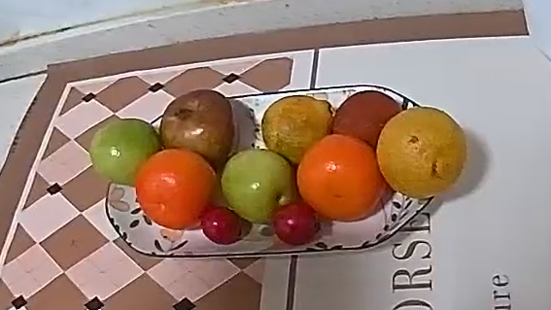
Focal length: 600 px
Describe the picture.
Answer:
Assorted round fruits in green, orange, yellow, brown and red are arranged on a decorated plate.
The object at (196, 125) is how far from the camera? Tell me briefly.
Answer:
Depth: 458 millimetres.
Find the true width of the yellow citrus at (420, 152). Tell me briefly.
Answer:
Roughly 61 millimetres.
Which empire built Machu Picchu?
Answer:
The Inca Empire
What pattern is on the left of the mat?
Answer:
It has a checkered pattern of brown and pale diamonds with small dark accents.
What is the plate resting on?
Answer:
It rests on a flat surface with a printed brown and whitish covering.
